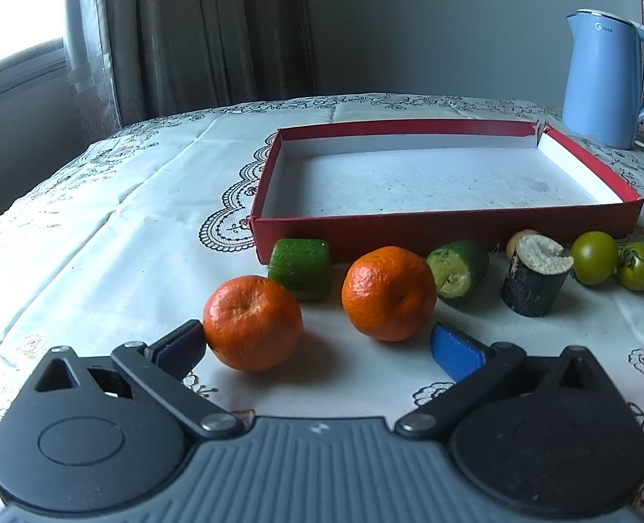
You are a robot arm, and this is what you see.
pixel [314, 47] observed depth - 115.0 cm
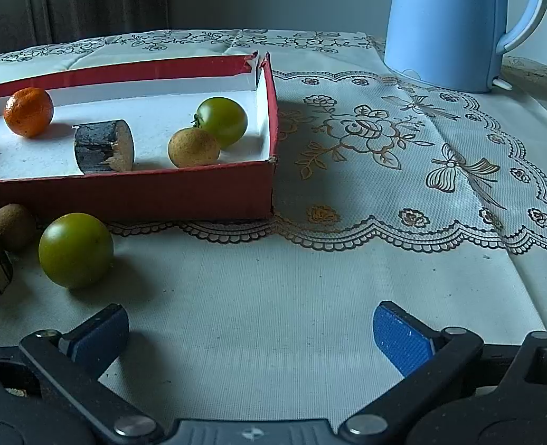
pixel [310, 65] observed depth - 43.1 cm
